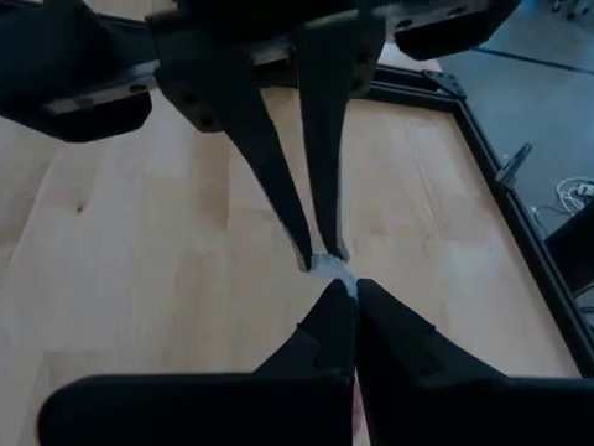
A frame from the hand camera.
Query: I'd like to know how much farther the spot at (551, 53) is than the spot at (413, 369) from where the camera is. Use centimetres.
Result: 304.6cm farther.
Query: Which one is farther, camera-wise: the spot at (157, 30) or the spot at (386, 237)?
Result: The spot at (386, 237).
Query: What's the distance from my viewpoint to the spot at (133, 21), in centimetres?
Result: Looks like 55.6cm.
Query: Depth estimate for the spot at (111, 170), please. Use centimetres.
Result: It's about 41.3cm away.
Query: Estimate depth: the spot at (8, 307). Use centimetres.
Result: It's about 31.0cm away.
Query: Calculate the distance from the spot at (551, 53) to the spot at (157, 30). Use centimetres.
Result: Roughly 384.6cm.
